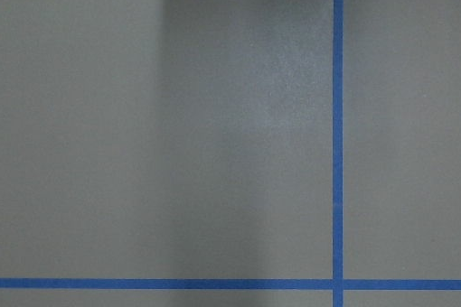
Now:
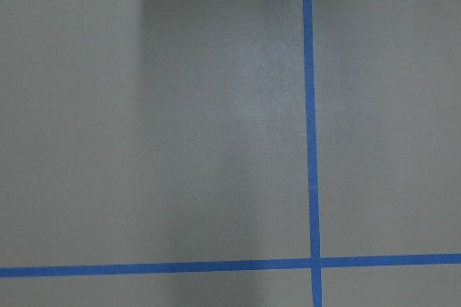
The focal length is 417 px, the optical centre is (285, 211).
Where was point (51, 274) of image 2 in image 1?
[61, 286]
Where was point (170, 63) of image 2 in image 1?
[191, 67]
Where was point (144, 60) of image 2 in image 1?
[163, 63]
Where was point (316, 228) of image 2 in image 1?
[340, 248]
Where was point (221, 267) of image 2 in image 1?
[238, 285]
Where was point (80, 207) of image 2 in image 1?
[92, 216]
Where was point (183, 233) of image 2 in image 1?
[200, 248]
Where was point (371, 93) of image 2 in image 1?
[401, 108]
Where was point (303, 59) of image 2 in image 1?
[331, 68]
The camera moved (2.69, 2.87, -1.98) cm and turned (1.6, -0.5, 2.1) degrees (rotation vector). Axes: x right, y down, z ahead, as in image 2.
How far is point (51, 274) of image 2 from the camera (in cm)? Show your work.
Match in image 1: (61, 286)
Lens distortion: small
Without the rotation = (61, 286) rotated by (-1.6, 0.5, -2.1) degrees = (68, 306)
Parallax in y = 306 - 274 = 32 px
Pixels from centre = 306 - 211 = 95 px
Depth = (focal length * move down - pixels from centre * move ahead) / parallax = (417 * 2.87 - 95 * (-1.98)) / 32 = (1196.79 - (-188.1)) / 32 = 1384.89 / 32 = 43.3 cm
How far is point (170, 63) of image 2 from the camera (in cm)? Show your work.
Match in image 1: (191, 67)
Lens distortion: small
Without the rotation = (191, 67) rotated by (-1.6, 0.5, -2.1) degrees = (191, 84)
Parallax in x = 191 - 170 = 21 px
Pixels from centre = 191 - 285 = -94 px
Depth = (focal length * move right - pixels from centre * move ahead) / parallax = (417 * 2.69 - (-94) * (-1.98)) / 21 = (1121.73 - 186.12) / 21 = 935.61 / 21 = 44.6 cm
